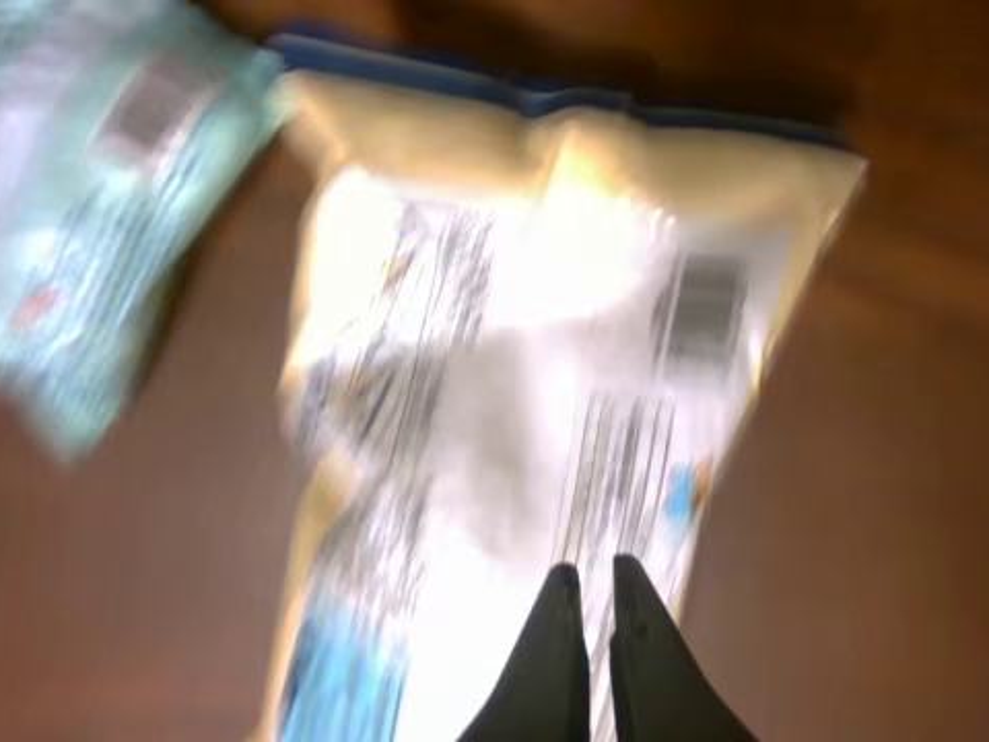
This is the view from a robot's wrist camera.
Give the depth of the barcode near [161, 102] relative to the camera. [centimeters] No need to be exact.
It's roughly 15 centimeters from the lens.
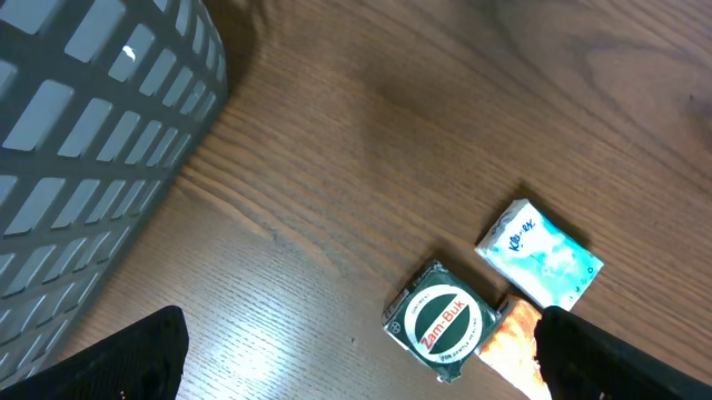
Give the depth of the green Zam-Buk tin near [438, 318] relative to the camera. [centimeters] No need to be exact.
It's roughly 26 centimeters from the lens.
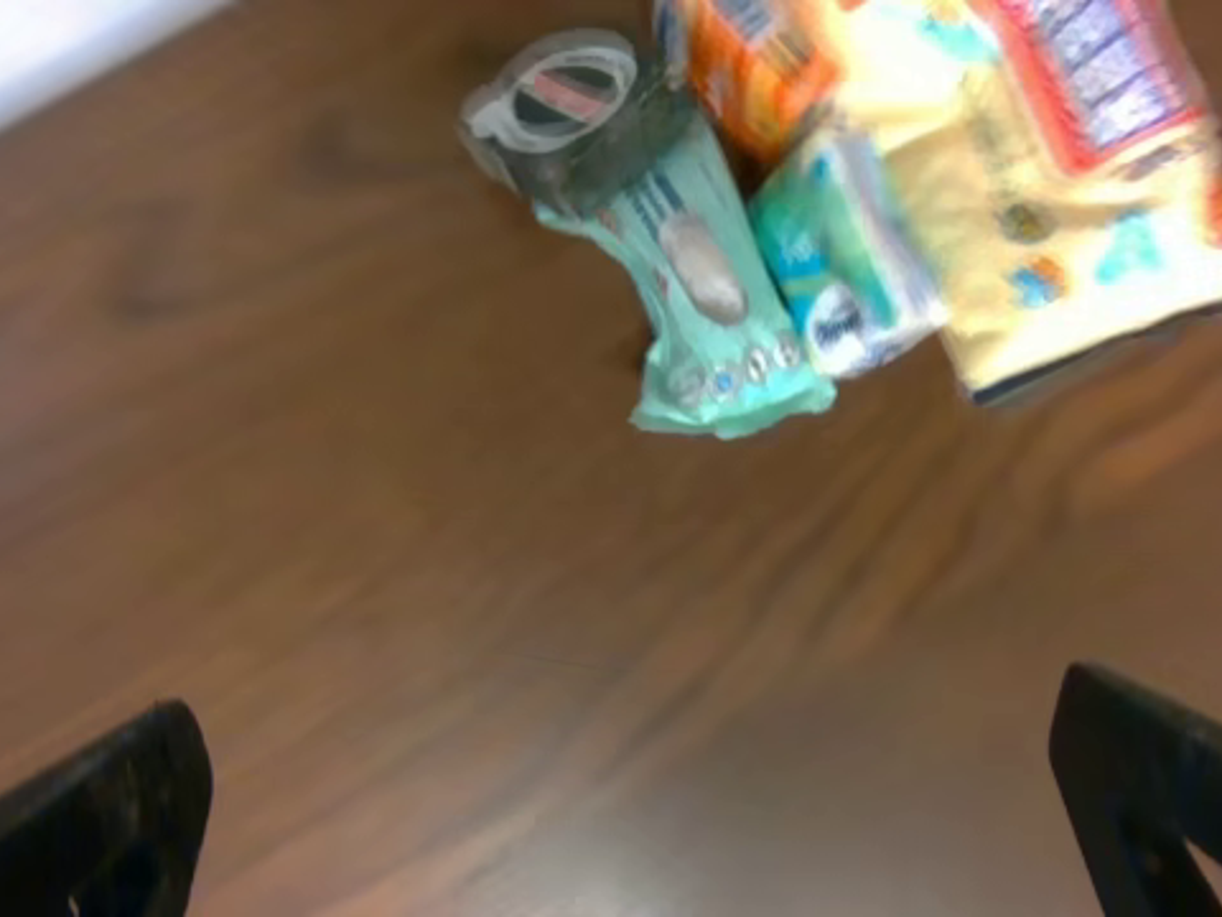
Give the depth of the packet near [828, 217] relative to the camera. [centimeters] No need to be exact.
It's roughly 26 centimeters from the lens.
